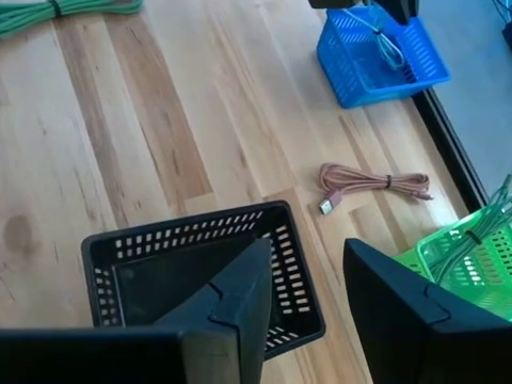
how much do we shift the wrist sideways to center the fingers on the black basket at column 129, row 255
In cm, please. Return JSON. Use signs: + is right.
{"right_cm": -12.7}

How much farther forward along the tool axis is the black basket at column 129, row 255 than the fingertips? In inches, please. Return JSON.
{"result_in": 5.4}

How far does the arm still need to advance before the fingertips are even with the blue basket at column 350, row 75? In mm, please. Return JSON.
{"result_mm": 318}

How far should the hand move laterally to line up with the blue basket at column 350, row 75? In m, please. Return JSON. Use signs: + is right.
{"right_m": 0.069}

